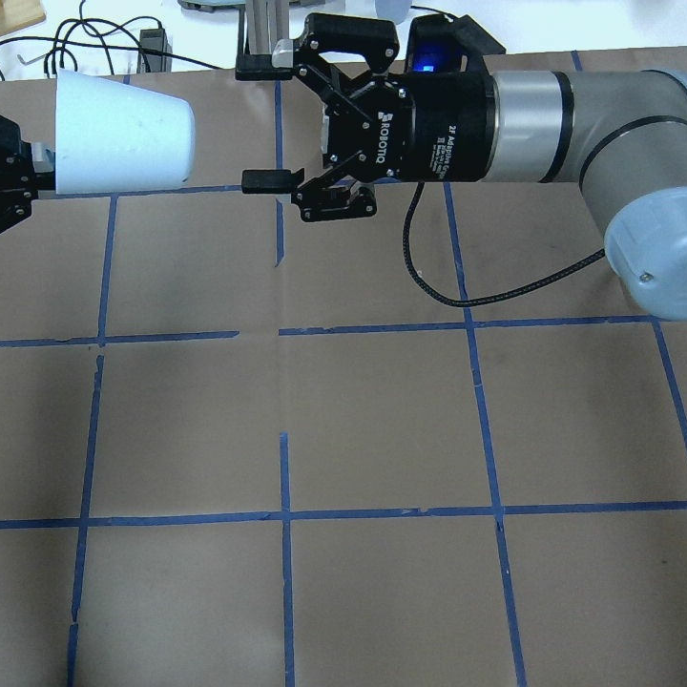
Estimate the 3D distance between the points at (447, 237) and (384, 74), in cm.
52.5
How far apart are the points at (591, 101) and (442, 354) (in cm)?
46.2
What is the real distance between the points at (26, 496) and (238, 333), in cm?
33.2
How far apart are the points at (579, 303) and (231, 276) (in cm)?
46.3
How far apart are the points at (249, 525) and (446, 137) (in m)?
0.506
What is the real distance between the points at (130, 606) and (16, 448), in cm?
24.4
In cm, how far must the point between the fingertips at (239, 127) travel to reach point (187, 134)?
6.6
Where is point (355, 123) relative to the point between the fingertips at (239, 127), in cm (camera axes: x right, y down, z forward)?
7.9, 0.6, -2.7
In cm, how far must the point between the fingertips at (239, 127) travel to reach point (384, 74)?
10.6
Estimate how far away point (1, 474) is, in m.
0.827
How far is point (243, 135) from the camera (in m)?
1.029
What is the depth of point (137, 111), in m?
0.415
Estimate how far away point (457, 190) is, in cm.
95.6
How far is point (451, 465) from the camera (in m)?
0.799
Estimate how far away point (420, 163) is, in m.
0.454
